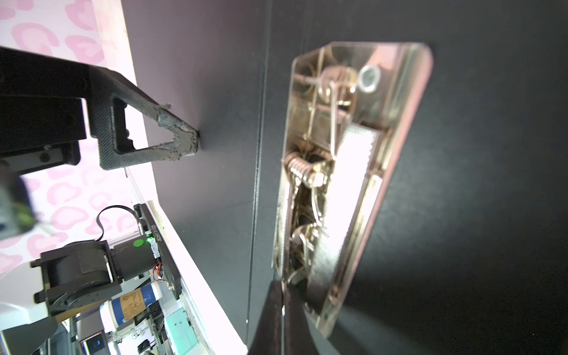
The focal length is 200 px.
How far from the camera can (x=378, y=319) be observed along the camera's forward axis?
6.8cm

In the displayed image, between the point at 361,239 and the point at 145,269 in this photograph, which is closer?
the point at 361,239

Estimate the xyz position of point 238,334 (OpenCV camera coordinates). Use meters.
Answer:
(-0.040, 0.131, 0.178)

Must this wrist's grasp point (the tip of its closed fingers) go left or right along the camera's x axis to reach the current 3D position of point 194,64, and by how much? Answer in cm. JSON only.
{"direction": "left", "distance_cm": 5.0}

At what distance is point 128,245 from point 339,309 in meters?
0.405

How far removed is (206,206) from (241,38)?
11.5cm

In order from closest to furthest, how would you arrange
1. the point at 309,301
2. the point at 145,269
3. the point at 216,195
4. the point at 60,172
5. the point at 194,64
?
the point at 309,301 → the point at 194,64 → the point at 216,195 → the point at 145,269 → the point at 60,172

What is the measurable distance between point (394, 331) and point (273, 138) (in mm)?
76

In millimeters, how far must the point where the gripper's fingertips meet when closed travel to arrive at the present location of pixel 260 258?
25

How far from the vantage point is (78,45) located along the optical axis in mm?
412

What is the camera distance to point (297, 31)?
0.061 meters

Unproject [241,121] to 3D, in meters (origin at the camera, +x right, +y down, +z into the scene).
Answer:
(-0.019, -0.025, 0.095)

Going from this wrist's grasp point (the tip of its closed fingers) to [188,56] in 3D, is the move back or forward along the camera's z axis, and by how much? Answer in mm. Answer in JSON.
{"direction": "forward", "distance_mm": 26}

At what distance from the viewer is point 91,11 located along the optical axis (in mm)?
404

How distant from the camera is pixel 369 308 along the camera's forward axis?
2.74 inches

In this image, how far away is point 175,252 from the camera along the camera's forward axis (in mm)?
294

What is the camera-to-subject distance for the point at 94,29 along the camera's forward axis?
416mm

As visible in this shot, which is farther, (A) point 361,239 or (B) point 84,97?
(B) point 84,97

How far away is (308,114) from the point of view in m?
0.067

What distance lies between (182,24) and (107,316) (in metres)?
0.845

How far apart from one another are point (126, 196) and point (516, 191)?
2.540 feet

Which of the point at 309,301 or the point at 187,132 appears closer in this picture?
the point at 309,301

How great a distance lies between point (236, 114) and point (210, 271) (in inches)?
6.05

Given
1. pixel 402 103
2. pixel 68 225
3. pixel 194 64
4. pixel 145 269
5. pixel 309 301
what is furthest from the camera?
pixel 68 225

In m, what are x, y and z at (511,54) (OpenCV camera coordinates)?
(0.039, -0.020, 0.034)

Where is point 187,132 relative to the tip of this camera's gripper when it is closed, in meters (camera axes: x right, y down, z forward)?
(-0.063, -0.080, 0.041)

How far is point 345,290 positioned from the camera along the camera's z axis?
75mm
